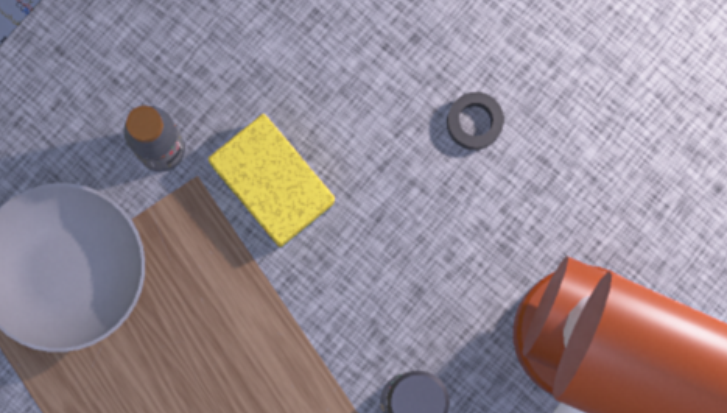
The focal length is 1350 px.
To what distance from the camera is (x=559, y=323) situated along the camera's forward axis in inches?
44.27

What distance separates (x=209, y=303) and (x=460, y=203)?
0.833 ft

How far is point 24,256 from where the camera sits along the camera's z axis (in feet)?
4.12

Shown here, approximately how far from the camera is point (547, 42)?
1305mm

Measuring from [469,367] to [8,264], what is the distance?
437 millimetres

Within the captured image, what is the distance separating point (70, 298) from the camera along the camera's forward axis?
1253 millimetres

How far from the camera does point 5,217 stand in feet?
4.07

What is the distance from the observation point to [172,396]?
124.8 cm

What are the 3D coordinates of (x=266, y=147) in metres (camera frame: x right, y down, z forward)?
(-0.089, -0.054, 1.248)

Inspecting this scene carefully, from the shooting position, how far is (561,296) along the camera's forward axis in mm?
1126

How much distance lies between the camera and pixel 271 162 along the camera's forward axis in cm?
124.6

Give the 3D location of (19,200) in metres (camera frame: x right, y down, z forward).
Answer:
(-0.313, -0.006, 1.236)

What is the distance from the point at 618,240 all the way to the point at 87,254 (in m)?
0.50
